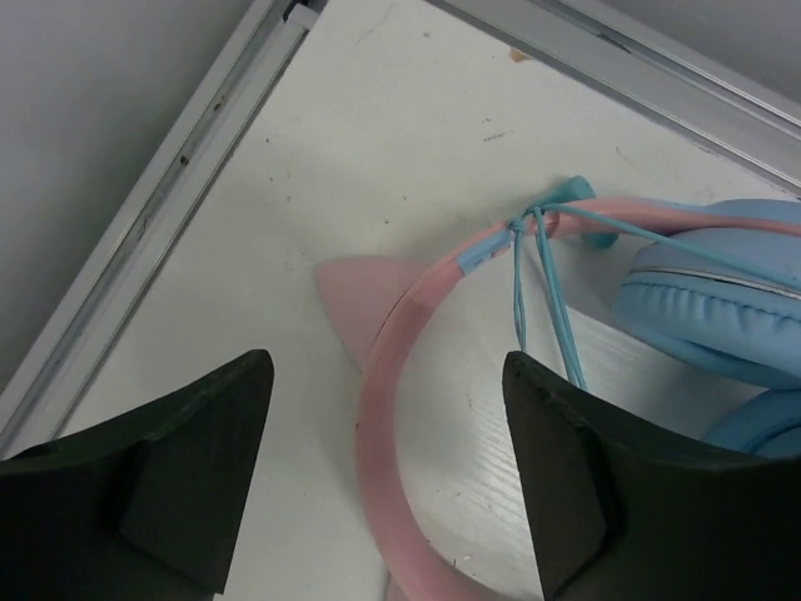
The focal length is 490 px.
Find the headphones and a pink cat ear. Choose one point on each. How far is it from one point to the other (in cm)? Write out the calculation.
Headphones: at (710, 294), depth ≈ 15.7 cm
Pink cat ear: at (359, 288), depth ≈ 21.2 cm
Gap in the image plane ≈ 11.8 cm
Depth gap = 21.2 - 15.7 = 5.5 cm
Straight-line distance = √(gap in the image plane² + depth gap²) = √(11.8² + 5.5²) = 13.0 cm
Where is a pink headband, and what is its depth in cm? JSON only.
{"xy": [423, 576], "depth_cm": 19.0}
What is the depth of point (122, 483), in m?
0.073
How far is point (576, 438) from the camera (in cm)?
8.7
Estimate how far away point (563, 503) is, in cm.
9.4
